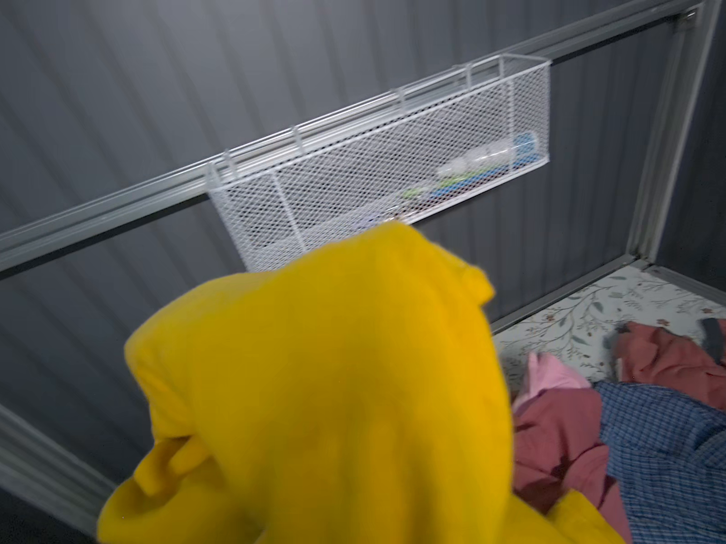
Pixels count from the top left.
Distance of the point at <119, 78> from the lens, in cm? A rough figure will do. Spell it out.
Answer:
Thirty-two centimetres.
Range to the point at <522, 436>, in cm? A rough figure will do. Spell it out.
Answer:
Thirty-six centimetres.
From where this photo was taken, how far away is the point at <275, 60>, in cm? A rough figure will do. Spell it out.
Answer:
Thirty-five centimetres.
